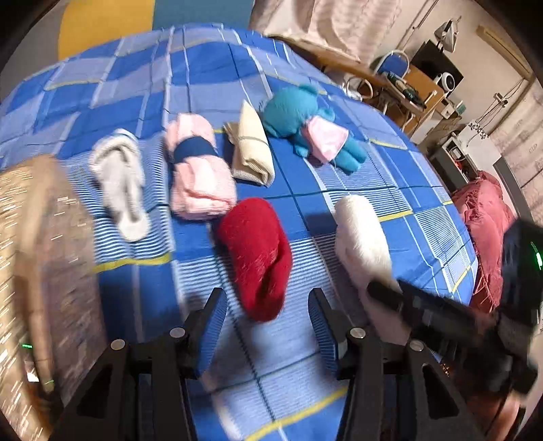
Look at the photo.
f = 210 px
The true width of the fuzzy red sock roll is 4.6 cm.
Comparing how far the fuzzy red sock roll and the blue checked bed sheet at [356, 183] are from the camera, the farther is the blue checked bed sheet.
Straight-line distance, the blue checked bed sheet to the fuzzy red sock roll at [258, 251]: 19.4 cm.
